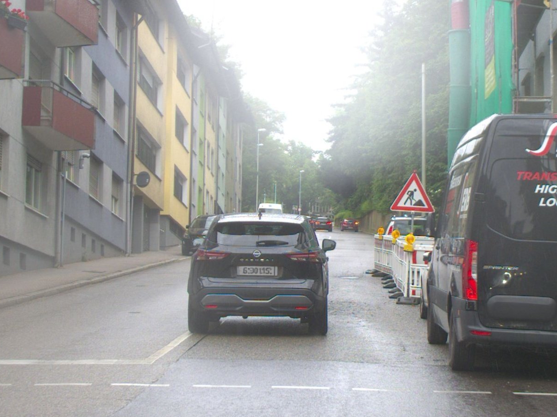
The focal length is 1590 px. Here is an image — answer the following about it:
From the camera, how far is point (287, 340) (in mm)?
19686

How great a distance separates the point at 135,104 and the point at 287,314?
3815cm

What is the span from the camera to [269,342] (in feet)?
64.2

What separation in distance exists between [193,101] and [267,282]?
55122 millimetres

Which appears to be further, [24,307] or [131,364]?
[24,307]

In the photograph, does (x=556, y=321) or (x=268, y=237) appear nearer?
(x=556, y=321)

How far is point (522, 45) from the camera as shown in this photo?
31.5 meters

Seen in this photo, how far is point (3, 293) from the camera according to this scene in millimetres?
29646

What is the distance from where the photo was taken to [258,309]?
64.3ft

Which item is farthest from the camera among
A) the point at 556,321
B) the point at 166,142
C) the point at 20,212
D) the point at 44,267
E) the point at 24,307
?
the point at 166,142

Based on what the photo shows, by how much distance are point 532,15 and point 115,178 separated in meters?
22.4

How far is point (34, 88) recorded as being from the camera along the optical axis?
37.4 meters

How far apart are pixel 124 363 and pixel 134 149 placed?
39.8m

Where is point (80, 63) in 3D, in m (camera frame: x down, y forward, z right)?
(-4.23, 46.31, -5.78)

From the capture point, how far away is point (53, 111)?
37.8 meters

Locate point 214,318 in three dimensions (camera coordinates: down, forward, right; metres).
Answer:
(1.37, 19.77, -0.80)

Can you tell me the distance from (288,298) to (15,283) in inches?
574

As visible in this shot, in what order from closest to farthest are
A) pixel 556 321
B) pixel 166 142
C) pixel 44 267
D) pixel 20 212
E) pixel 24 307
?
pixel 556 321
pixel 24 307
pixel 20 212
pixel 44 267
pixel 166 142

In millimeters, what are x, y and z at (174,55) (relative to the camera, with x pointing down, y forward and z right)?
(-6415, 66623, -4385)

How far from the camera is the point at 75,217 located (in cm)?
4263

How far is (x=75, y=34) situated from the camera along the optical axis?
133ft

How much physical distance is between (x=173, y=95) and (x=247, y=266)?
48.9 m

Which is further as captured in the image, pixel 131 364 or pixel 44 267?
pixel 44 267
